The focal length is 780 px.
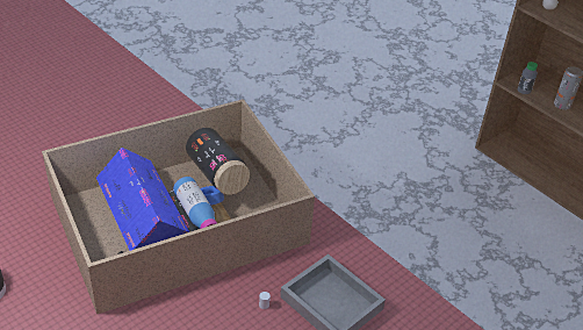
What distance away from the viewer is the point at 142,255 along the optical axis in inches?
48.84

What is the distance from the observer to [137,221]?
4.365 feet

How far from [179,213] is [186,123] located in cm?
20.1

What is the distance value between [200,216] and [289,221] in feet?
0.512

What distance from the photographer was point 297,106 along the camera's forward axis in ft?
9.658

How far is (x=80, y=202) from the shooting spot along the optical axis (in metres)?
1.467

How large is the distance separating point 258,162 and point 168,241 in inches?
13.59

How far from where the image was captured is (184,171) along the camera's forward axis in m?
1.549

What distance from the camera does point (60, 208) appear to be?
1.357 m

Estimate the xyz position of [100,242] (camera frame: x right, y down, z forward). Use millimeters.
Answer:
(-346, 140, 1396)

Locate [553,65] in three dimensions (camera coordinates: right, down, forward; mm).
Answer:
(878, -333, 2683)

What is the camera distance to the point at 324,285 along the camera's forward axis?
1354 mm

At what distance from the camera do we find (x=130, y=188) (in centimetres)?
137.2

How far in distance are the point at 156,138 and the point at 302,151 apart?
1292mm

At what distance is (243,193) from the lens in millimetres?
1512

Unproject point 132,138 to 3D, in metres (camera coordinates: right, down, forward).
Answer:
(-0.300, -0.049, 1.467)
